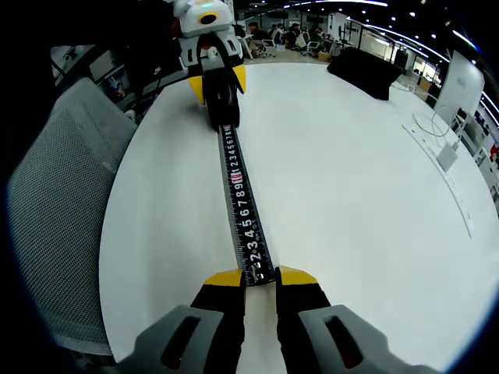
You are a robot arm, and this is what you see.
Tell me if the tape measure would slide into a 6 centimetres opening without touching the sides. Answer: Yep
